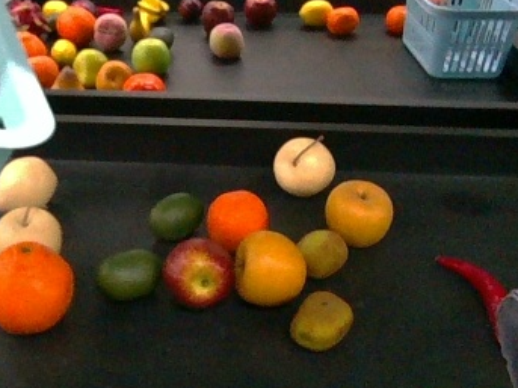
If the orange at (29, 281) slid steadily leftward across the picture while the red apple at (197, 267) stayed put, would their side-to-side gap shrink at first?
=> no
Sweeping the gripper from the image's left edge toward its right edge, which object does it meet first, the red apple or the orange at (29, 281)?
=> the orange
